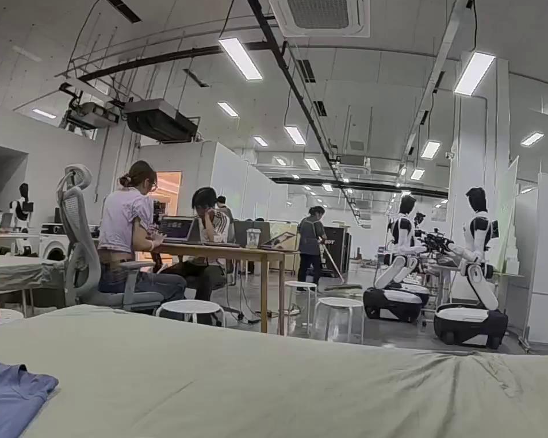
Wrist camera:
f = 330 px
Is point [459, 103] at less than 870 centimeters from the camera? yes
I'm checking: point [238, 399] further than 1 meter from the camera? no
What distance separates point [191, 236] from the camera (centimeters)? approx. 243.3 centimeters
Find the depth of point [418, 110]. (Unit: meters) approx. 6.039 meters
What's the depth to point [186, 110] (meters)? approx. 7.592 meters
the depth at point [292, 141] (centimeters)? approx. 783.2 centimeters
